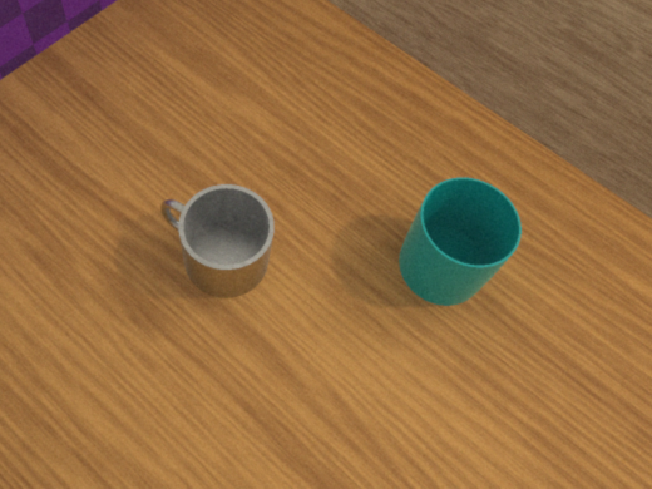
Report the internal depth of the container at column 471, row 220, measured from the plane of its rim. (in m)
0.101
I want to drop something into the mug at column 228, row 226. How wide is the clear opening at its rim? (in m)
0.086
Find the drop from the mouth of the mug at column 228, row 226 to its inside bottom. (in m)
0.072
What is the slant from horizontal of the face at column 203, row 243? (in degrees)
0
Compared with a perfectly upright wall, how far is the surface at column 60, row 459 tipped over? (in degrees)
90
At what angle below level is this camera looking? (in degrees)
64
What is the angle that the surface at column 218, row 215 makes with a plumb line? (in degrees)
2
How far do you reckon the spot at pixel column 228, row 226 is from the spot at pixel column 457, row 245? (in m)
0.257
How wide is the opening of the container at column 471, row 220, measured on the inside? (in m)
0.095
